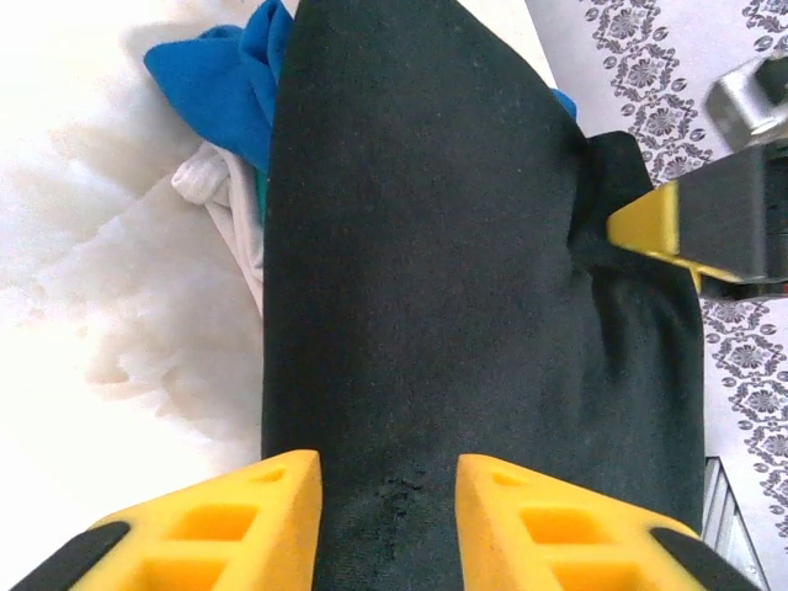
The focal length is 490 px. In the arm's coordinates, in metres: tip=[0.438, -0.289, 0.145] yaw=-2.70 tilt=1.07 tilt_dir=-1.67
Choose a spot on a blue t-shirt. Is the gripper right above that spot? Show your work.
Blue t-shirt: pixel (216, 80)
Spot straight below the gripper: (157, 484)
Gap right in the image ≈ -0.020 m, ignoring height (the point only appears right of the landing spot because of the viewpoint)
Gap up in the image ≈ 0.155 m
Image right, in the arm's axes = (cos(yaw), sin(yaw)) = (cos(-2.70), sin(-2.70)) = (-0.904, -0.427)
Image up, in the arm's axes = (-sin(yaw), cos(yaw)) = (0.427, -0.904)
Move = gap right · image right + gap up · image up = -0.020 · (-0.904, -0.427) + 0.155 · (0.427, -0.904) = (0.084, -0.132) m
Target = tip + move = (0.438, -0.289) + (0.084, -0.132) = (0.522, -0.421) m
Length of the move = √(0.084² + (-0.132)²) = 0.156 m
Lined up (within 0.02 m)? 0.156 ≥ 0.02, so no
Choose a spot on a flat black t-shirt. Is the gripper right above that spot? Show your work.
Flat black t-shirt: pixel (431, 246)
Spot straight below the gripper: (157, 484)
Gap right in the image ≈ 0.053 m
Gap up in the image ≈ 0.083 m
Image right, in the arm's axes = (cos(yaw), sin(yaw)) = (cos(-2.70), sin(-2.70)) = (-0.904, -0.427)
Image up, in the arm's axes = (-sin(yaw), cos(yaw)) = (0.427, -0.904)
Move = gap right · image right + gap up · image up = 0.053 · (-0.904, -0.427) + 0.083 · (0.427, -0.904) = (-0.012, -0.098) m
Target = tip + move = (0.438, -0.289) + (-0.012, -0.098) = (0.426, -0.387) m
Length of the move = √((-0.012)² + (-0.098)²) = 0.099 m
Lined up (within 0.02 m)? 0.099 ≥ 0.02, so no
